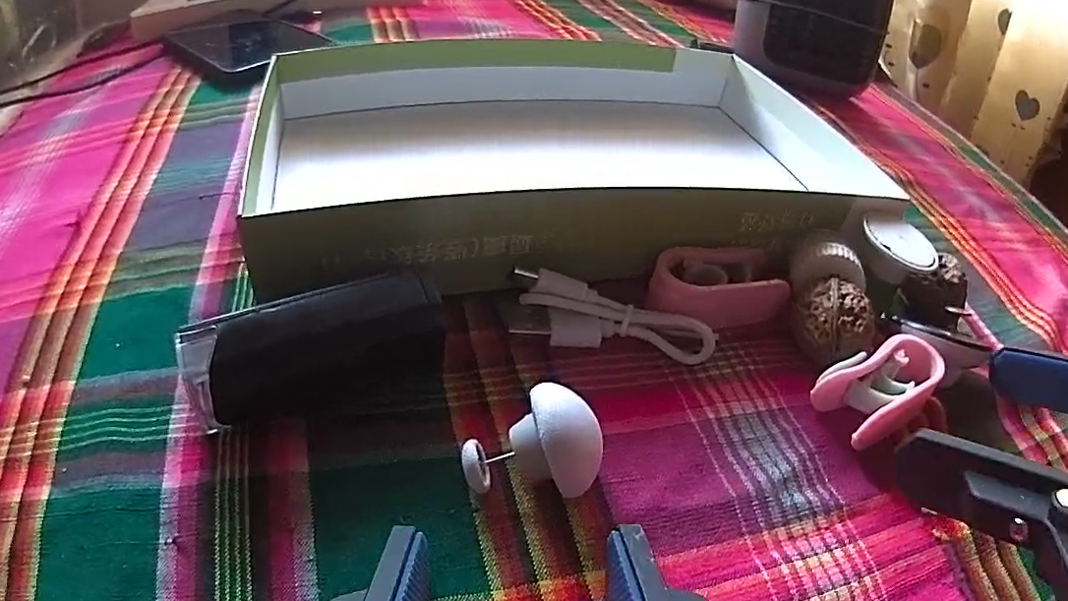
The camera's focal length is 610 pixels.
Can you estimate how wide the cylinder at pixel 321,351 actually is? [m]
Approx. 0.024 meters.
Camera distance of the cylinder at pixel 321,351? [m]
Approx. 0.135 meters.
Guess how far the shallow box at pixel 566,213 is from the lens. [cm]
Approx. 16.5 centimeters.
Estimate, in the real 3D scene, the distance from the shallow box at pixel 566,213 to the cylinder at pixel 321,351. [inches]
Approx. 3.1 inches.
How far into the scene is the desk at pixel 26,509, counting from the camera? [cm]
Approx. 11.9 centimeters.
